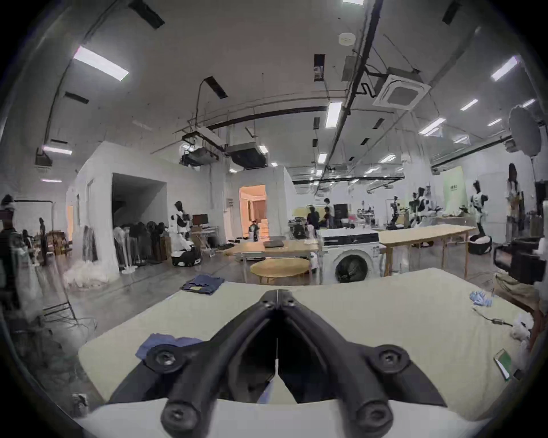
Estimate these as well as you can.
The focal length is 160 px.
From where the camera stands, is the spot at pixel (138, 211) or the spot at pixel (187, 250) closer? Reply in plain English.

Of the spot at pixel (138, 211) and the spot at pixel (187, 250), the camera is closer to the spot at pixel (187, 250).

What's the depth of the spot at pixel (373, 319) in this frame? Reply in plain English.

Measured from the camera, the spot at pixel (373, 319) is 1.8 ft away.

Estimate the distance that separates the spot at pixel (373, 319) and the spot at pixel (242, 118). Reply in plain English.

The distance from the spot at pixel (373, 319) to the spot at pixel (242, 118) is 14.9 ft.

